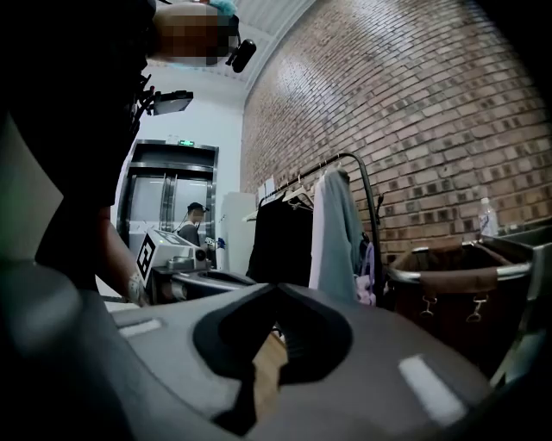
Query: Estimate how far from the lens the surface at (218, 131) is.
Result: Roughly 2.68 m.
Query: Estimate how far from the lens the surface at (159, 175) is.
Result: Roughly 2.18 m.
Query: Estimate how far from the lens the surface at (203, 291) is.
Result: Roughly 0.12 m.
Query: Estimate how far from the lens the surface at (272, 177) is.
Result: Roughly 1.58 m.
